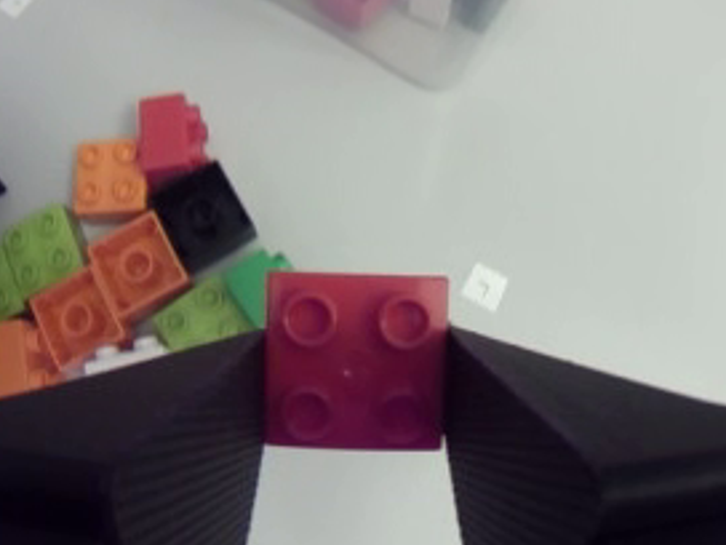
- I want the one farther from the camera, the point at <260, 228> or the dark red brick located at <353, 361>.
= point at <260, 228>
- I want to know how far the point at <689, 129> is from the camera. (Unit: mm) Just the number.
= 270
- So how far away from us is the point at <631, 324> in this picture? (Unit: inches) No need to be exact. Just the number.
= 10
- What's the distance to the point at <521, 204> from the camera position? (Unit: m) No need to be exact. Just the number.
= 0.26
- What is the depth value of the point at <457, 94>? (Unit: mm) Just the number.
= 267
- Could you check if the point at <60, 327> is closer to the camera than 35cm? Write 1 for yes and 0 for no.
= 1
